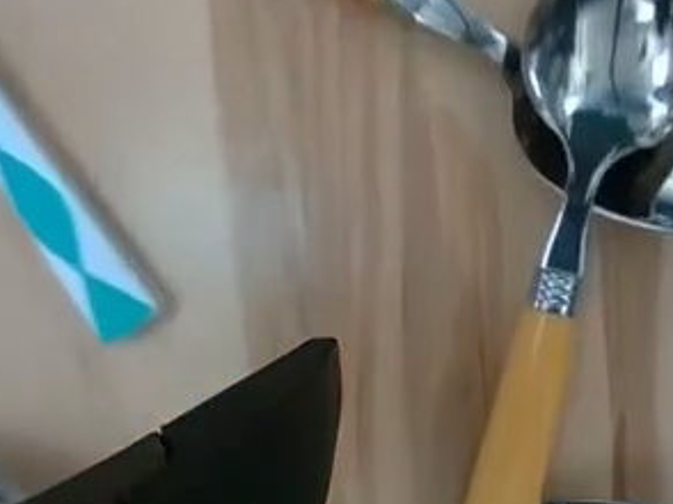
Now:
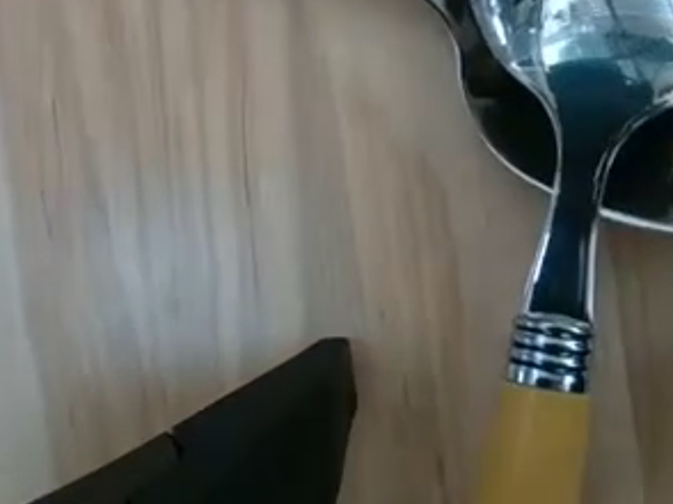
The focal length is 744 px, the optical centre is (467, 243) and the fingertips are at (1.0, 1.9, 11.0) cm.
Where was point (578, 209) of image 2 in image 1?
[577, 210]
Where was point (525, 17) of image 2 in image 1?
[556, 77]
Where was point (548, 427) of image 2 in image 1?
[550, 338]
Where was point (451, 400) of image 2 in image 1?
[491, 315]
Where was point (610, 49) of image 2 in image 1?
[607, 102]
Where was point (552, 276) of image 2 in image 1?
[560, 246]
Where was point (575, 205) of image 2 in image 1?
[575, 207]
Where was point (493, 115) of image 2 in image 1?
[529, 143]
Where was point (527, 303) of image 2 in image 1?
[544, 261]
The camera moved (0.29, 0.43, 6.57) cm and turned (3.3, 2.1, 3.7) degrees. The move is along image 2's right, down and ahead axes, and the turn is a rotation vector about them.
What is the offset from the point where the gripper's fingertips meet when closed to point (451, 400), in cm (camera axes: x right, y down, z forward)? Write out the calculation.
Match in image 1: (491, 315)
Lens distortion: small
Corrected for the turn = (491, 315) rotated by (-3.3, -2.1, -3.7) degrees = (470, 358)
Shift in y = 358 - 400 = -42 px
Pixels from centre = 358 - 243 = 115 px
Depth = (focal length * move down - pixels from centre * move ahead) / shift = (744 * 0.43 - 115 * 6.57) / (-42) = (319.92 - 755.55) / (-42) = -435.63 / (-42) = 10.4 cm
Right of the camera = (x - centre x) * depth / focal length = (451 - 467) * 10.4 / 744 = -0.2 cm
Down from the camera = (y - centre y) * depth / focal length = (400 - 243) * 10.4 / 744 = 2.2 cm
Offset = (right, down, depth) - fingertips = (-0.2, 2.2, 10.4) - (1.0, 1.9, 11.0) = (-1.2, 0.3, -0.6) cm
Between the fingers? yes
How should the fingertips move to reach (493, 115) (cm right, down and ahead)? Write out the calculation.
Match in image 1: (529, 143)
Lens distortion: small
Corrected for the turn = (529, 143) rotated by (-3.3, -2.1, -3.7) degrees = (496, 184)
Shift in y = 184 - 115 = 69 px
Pixels from centre = 184 - 243 = -59 px
Depth = (focal length * move down - pixels from centre * move ahead) / shift = (744 * 0.43 - (-59) * 6.57) / 69 = (319.92 - (-387.63)) / 69 = 707.55 / 69 = 10.3 cm
Right of the camera = (x - centre x) * depth / focal length = (493 - 467) * 10.3 / 744 = 0.4 cm
Down from the camera = (y - centre y) * depth / focal length = (115 - 243) * 10.3 / 744 = -1.8 cm
Offset = (right, down, depth) - fingertips = (0.4, -1.8, 10.3) - (1.0, 1.9, 11.0) = (-0.6, -3.7, -0.7) cm
Between the fingers? no
